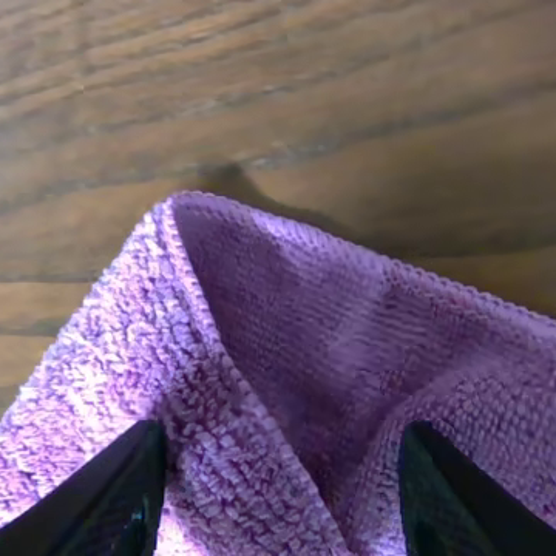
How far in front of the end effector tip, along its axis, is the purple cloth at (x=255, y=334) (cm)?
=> 2.0
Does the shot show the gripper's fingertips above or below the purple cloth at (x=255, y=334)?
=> Below.
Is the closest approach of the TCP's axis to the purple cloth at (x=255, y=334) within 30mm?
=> Yep.
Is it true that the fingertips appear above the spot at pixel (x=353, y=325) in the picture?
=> Nope.
